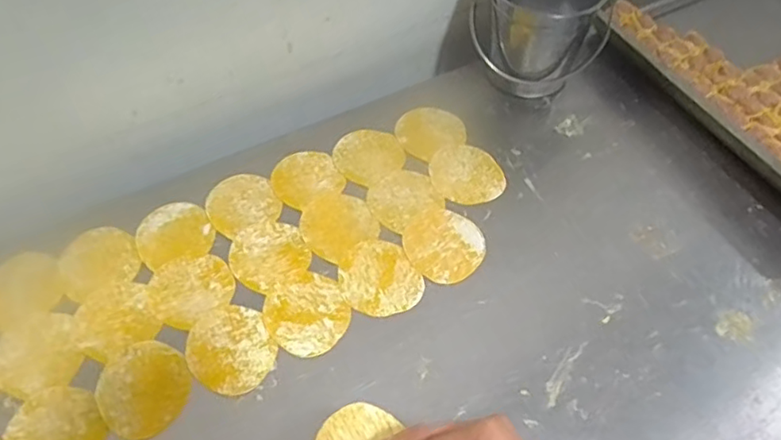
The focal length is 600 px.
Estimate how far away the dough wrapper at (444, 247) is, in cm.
62.3
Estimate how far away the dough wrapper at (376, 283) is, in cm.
59.9
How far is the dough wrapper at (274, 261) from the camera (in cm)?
61.5
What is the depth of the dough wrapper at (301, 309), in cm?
57.9
